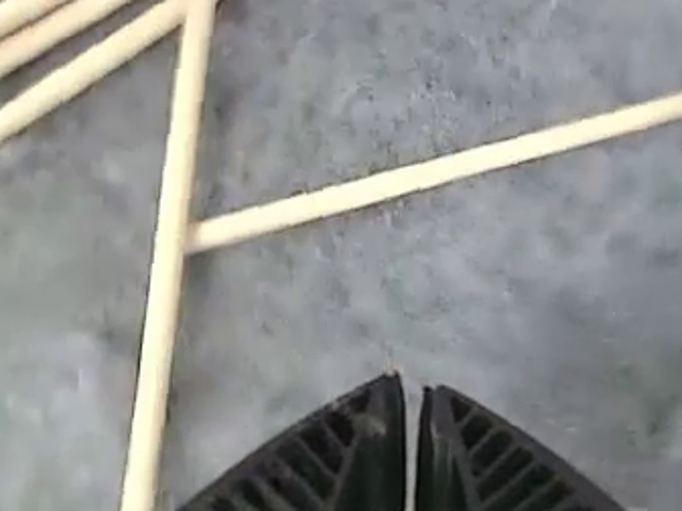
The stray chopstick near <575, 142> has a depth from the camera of 202mm.
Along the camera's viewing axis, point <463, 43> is 210mm out.
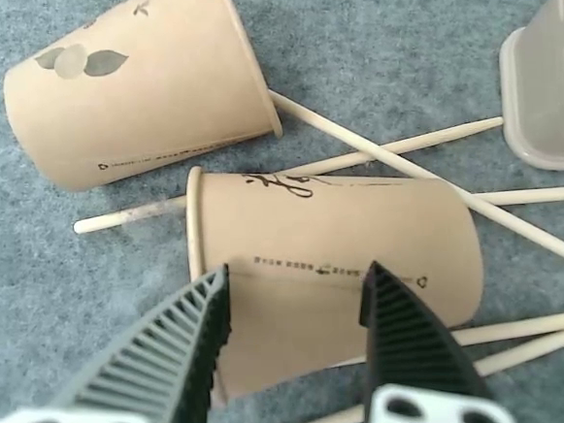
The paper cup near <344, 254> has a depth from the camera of 137mm.
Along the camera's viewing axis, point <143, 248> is 181mm out.
